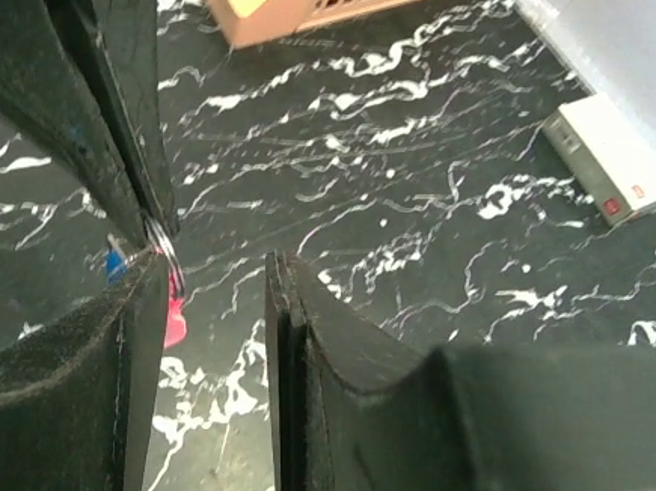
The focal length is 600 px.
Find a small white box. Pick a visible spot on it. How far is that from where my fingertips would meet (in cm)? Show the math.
Where the fingertips would meet: pixel (216, 260), depth ≈ 14.9 cm
Small white box: pixel (628, 181), depth ≈ 50.9 cm
Forward = object depth - fingertip depth = 50.9 - 14.9 = 36.0 cm
Right of the fingertips ≈ 33.7 cm
Down from the fingertips ≈ -2.7 cm
Straight-line distance = sqrt(forward^2 + right^2 + down^2) = sqrt(36.0^2 + 33.7^2 + (-2.7)^2) = 49.4 cm
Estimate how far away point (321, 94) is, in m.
0.539
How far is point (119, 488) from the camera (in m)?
0.084
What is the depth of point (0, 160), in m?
0.457
